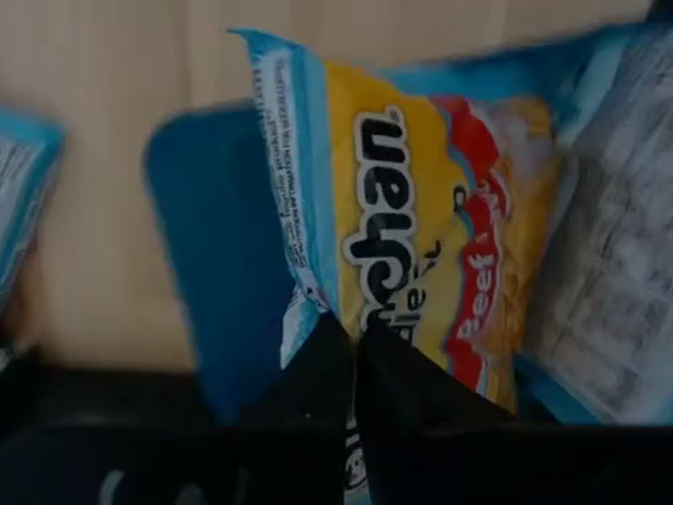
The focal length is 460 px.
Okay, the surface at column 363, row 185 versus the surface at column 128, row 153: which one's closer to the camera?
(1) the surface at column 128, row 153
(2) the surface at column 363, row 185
(2) the surface at column 363, row 185
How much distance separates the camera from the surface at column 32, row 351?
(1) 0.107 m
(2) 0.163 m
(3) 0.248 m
(3) 0.248 m
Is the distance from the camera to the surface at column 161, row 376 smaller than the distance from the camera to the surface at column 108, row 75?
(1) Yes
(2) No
(2) No
